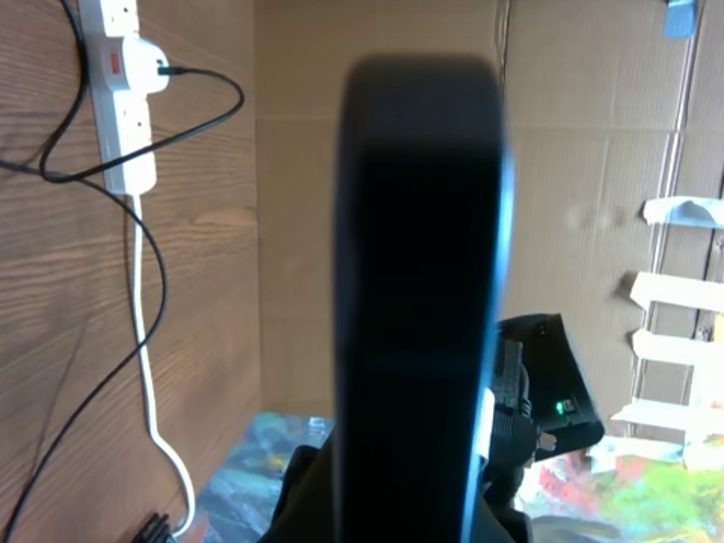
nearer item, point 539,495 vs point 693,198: point 693,198
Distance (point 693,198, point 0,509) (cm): 103
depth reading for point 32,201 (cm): 42
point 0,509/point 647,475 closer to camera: point 0,509
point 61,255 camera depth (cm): 46
